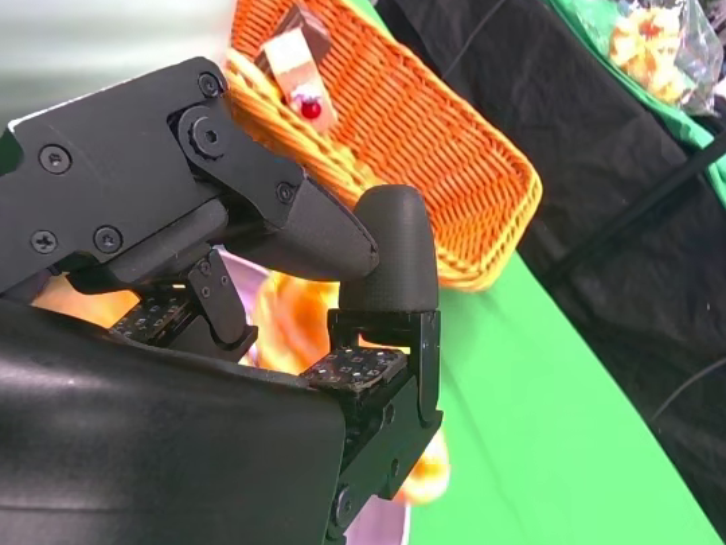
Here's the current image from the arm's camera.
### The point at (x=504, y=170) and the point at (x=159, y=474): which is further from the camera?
the point at (x=504, y=170)

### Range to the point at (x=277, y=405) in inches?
3.6 inches

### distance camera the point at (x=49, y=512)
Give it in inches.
2.4 inches

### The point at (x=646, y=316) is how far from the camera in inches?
30.4 inches

